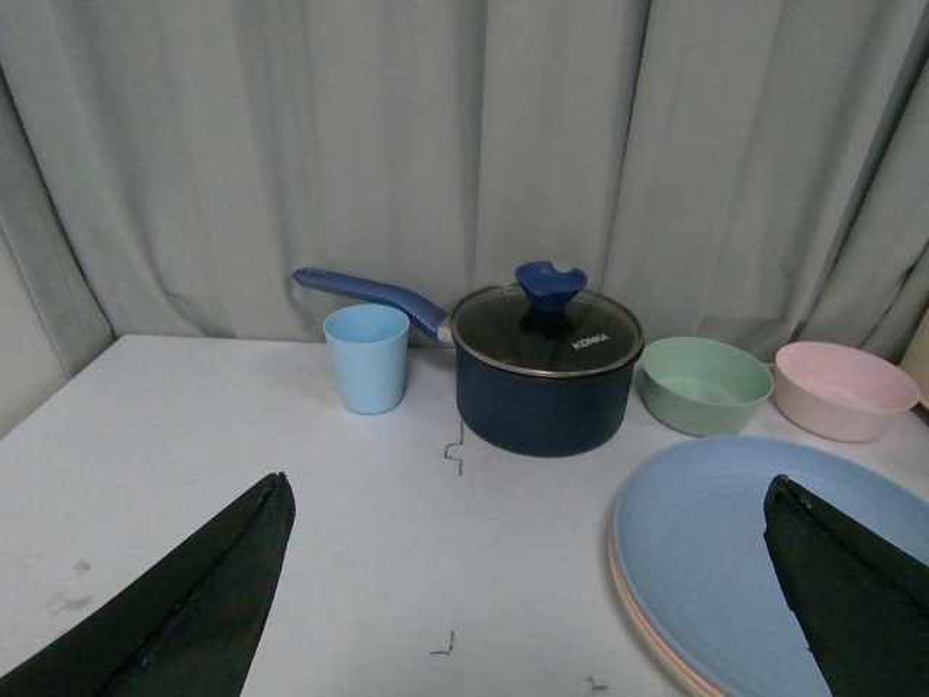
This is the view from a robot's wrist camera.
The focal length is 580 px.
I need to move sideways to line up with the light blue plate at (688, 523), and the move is 6.1 in right.
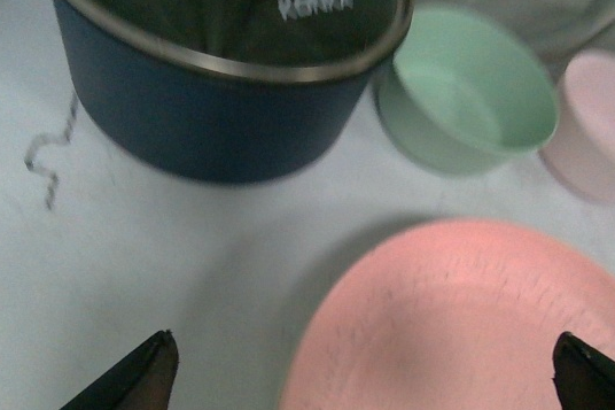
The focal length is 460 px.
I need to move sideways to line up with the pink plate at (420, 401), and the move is 1.6 in right.
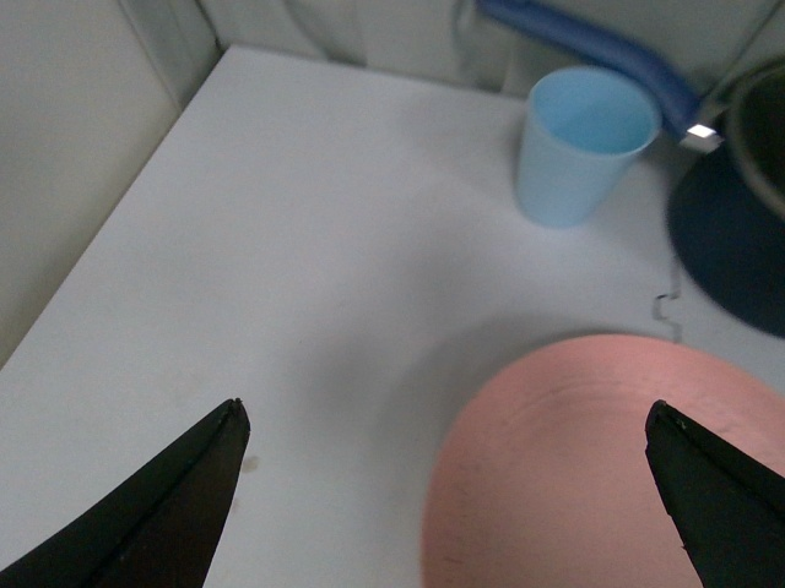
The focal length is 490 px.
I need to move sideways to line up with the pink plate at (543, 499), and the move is 3.0 in right.
